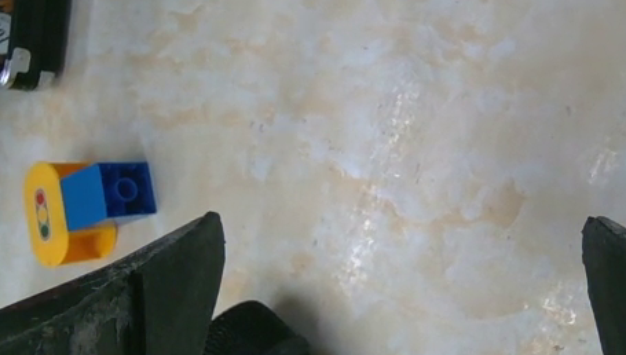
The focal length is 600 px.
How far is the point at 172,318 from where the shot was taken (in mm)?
124

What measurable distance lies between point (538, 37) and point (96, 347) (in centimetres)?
19.8

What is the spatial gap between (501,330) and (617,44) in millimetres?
125

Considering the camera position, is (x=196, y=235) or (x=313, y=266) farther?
(x=313, y=266)

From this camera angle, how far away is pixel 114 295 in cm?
10.3

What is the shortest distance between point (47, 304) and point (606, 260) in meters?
0.107

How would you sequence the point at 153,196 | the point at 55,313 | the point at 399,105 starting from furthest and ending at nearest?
the point at 153,196 > the point at 399,105 > the point at 55,313

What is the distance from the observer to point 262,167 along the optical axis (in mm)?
322

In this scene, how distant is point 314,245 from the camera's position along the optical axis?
30.2 centimetres

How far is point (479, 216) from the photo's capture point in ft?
0.811

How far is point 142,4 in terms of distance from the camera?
37.7 cm

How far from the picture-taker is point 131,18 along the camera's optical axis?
384 mm

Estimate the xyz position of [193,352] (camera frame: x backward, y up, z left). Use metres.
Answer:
(-0.135, -0.037, 0.025)

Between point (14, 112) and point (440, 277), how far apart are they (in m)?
0.348

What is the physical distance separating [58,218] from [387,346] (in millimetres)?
212

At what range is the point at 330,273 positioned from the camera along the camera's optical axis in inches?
11.65

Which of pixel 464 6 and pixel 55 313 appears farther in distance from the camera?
pixel 464 6

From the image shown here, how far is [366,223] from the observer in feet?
0.927

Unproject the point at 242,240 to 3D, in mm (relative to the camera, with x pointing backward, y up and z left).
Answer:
(-331, -33, 36)

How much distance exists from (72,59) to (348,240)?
24.4 centimetres

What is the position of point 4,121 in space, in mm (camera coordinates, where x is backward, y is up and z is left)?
(-472, 41, 219)

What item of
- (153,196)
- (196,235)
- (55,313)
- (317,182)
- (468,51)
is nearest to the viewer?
(55,313)

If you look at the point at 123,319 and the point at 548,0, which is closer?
the point at 123,319
